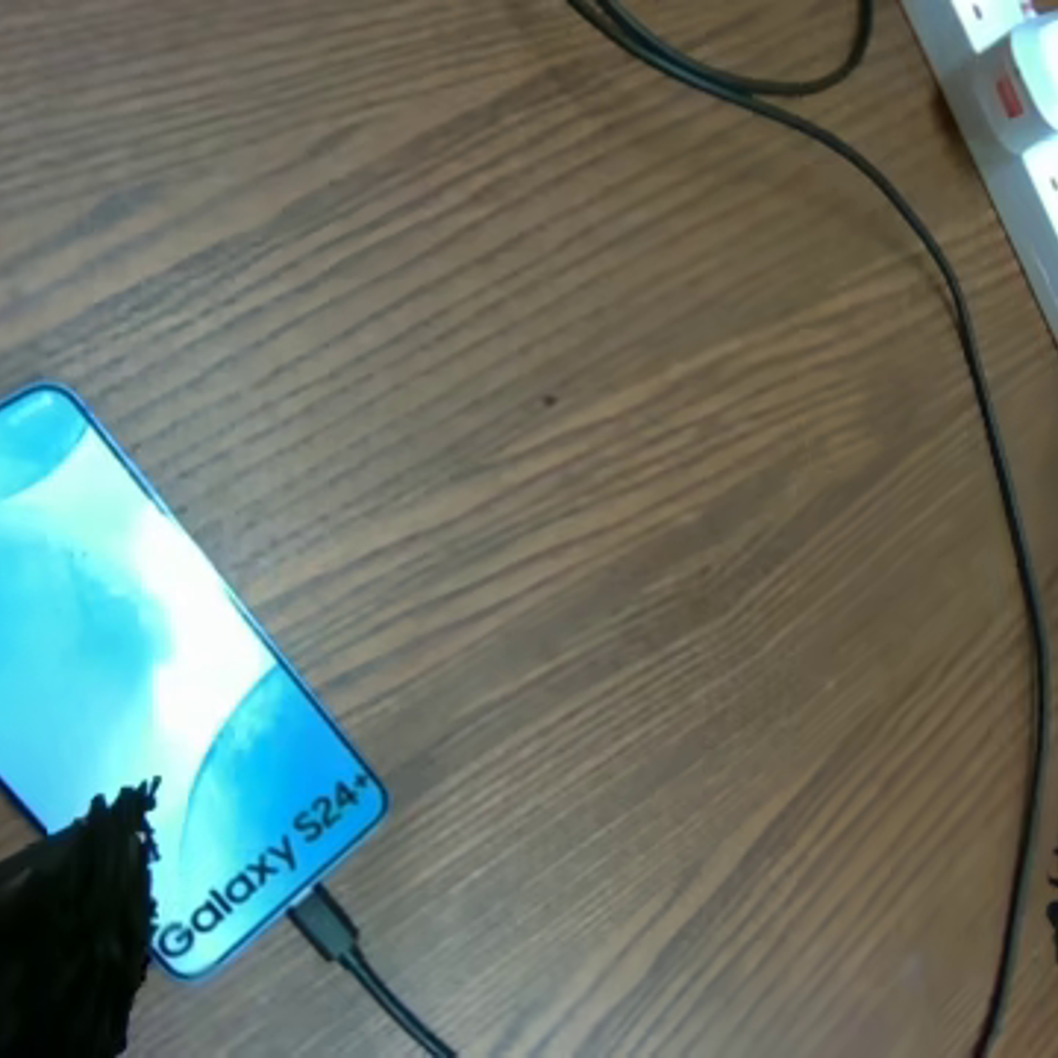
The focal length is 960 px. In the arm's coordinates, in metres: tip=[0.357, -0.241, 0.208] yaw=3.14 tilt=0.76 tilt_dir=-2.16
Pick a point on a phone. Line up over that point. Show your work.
Phone: at (13, 571)
Spot straight below the gripper: (278, 742)
Offset right in the picture ≈ -0.070 m
Offset up in the picture ≈ 0.045 m
Picture right, in the arm's axes = (cos(yaw), sin(yaw)) = (cos(3.14), sin(3.14)) = (-1.000, 0.002)
Picture up, in the arm's axes = (-sin(yaw), cos(yaw)) = (-0.002, -1.000)
Move = offset right * picture right + offset up * picture up = -0.070 * (-1.000, 0.002) + 0.045 * (-0.002, -1.000) = (0.070, -0.045) m
Goal = tip + move = (0.357, -0.241) + (0.070, -0.045) = (0.427, -0.286) m
Distance to move = sqrt(0.070^2 + (-0.045)^2) = 0.083 m
Lined up already (within 0.02 m)? 0.083 >= 0.02, so no
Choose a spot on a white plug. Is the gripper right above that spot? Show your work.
White plug: at (1027, 83)
Spot straight below the gripper: (278, 742)
Offset right in the picture ≈ 0.284 m
Offset up in the picture ≈ 0.273 m
Picture right, in the arm's axes = (cos(yaw), sin(yaw)) = (cos(3.14), sin(3.14)) = (-1.000, 0.002)
Picture up, in the arm's axes = (-sin(yaw), cos(yaw)) = (-0.002, -1.000)
Move = offset right * picture right + offset up * picture up = 0.284 * (-1.000, 0.002) + 0.273 * (-0.002, -1.000) = (-0.285, -0.272) m
Goal = tip + move = (0.357, -0.241) + (-0.285, -0.272) = (0.072, -0.513) m
Distance to move = sqrt((-0.285)^2 + (-0.272)^2) = 0.394 m
Lined up (within 0.02 m)? 0.394 >= 0.02, so no
